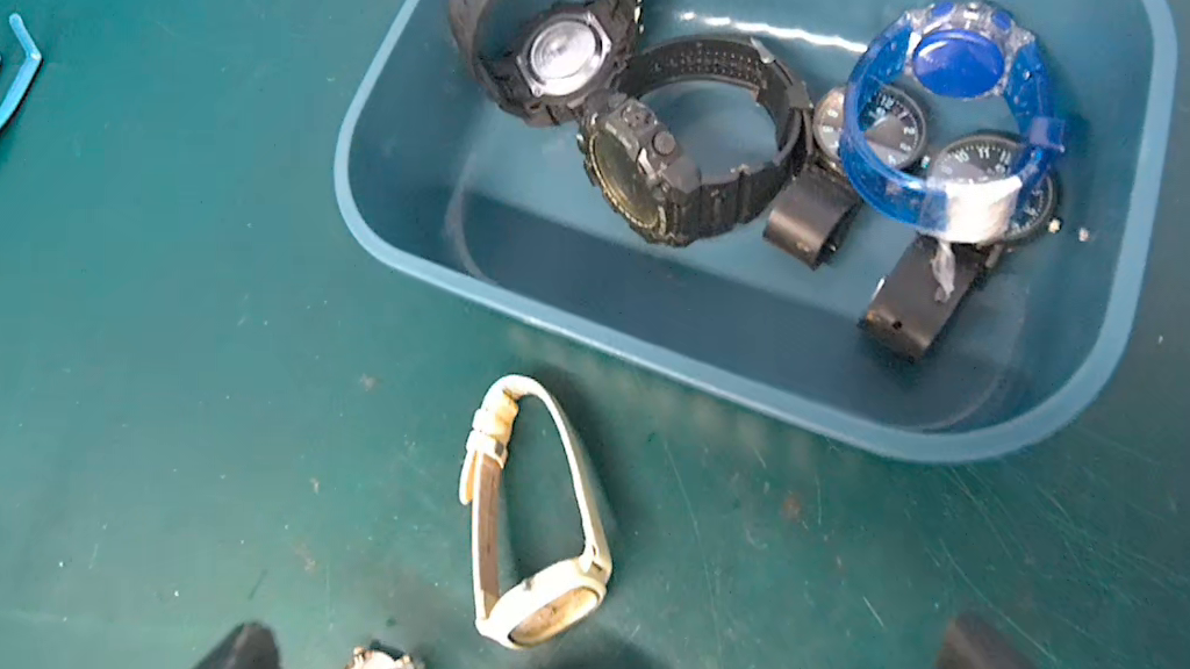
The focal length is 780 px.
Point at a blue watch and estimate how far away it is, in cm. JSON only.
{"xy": [972, 54], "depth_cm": 26.6}
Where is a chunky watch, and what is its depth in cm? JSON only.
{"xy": [809, 218], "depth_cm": 26.7}
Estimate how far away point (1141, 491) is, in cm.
22.9
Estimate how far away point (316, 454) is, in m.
0.306
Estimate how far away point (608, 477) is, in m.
0.273
